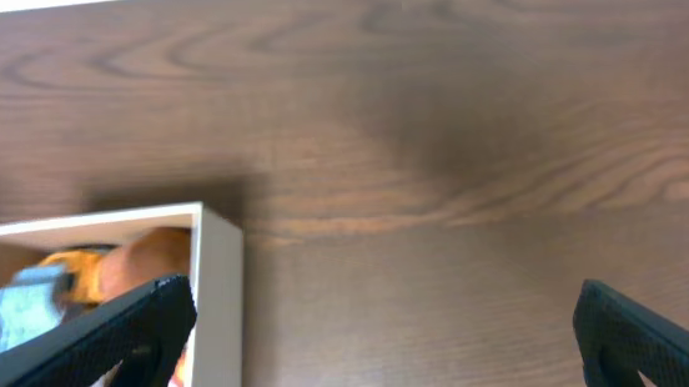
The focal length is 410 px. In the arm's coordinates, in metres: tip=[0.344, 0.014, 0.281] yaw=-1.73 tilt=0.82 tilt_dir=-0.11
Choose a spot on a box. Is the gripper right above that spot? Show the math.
Box: pixel (16, 242)
Going straight down, the gripper lands at: (397, 323)
Offset right in the image ≈ -0.319 m
Offset up in the image ≈ 0.059 m
Image right, in the arm's axes = (cos(yaw), sin(yaw)) = (cos(-1.73), sin(-1.73)) = (-0.159, -0.987)
Image up, in the arm's axes = (-sin(yaw), cos(yaw)) = (0.987, -0.159)
Move = offset right × image right + offset up × image up = -0.319 × (-0.159, -0.987) + 0.059 × (0.987, -0.159) = (0.109, 0.305) m
New position = tip + move = (0.344, 0.014) + (0.109, 0.305) = (0.453, 0.319) m
Length of the move = √(0.109² + 0.305²) = 0.324 m
Lined up (within 0.02 m)? 0.324 ≥ 0.02, so no
